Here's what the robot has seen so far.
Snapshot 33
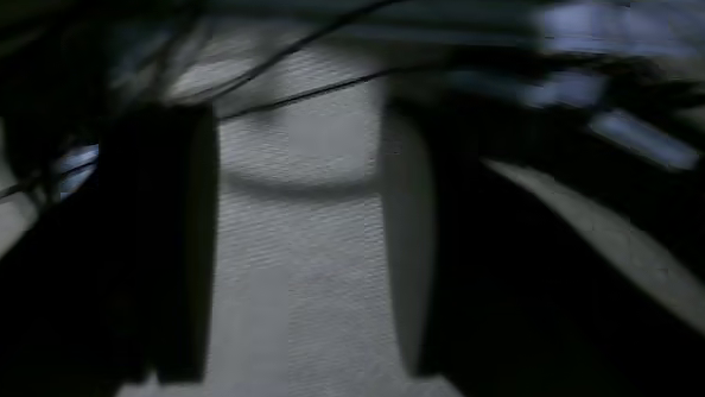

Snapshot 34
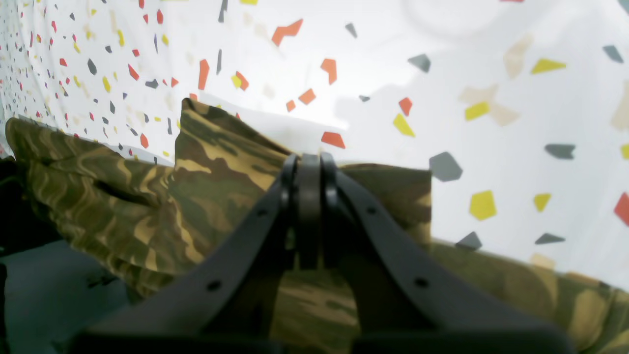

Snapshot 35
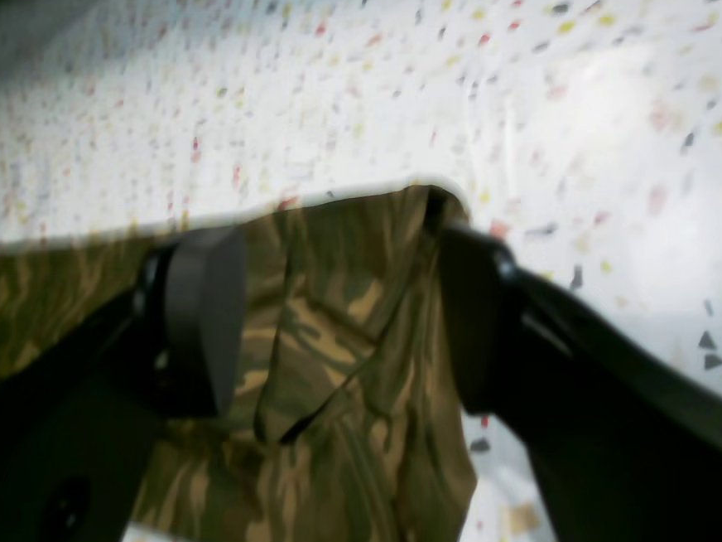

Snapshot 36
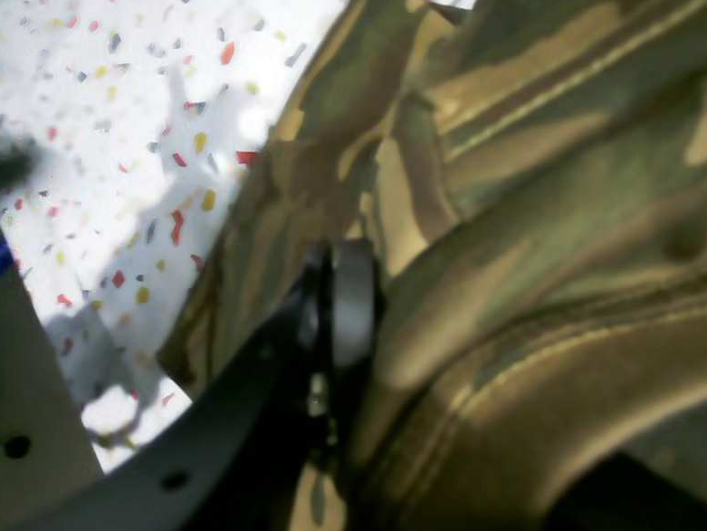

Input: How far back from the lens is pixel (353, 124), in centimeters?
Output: 24.1 centimetres
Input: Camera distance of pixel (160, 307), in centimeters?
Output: 29.7 centimetres
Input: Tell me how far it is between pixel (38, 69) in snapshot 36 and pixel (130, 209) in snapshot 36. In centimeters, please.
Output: 19.9 centimetres
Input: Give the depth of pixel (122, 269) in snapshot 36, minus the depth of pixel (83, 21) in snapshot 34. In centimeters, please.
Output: 9.6 centimetres
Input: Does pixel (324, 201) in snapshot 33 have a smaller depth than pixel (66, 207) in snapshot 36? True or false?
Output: false
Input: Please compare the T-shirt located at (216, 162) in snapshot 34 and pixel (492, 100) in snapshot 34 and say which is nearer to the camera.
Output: pixel (492, 100) in snapshot 34
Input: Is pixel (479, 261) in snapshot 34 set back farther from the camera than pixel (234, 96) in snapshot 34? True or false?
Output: false
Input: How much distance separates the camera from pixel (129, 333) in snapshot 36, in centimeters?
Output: 30.8 centimetres
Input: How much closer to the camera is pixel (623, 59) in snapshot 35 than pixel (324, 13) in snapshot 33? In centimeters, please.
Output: 35.7 centimetres
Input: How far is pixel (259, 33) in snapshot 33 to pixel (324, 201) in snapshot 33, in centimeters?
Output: 22.6 centimetres
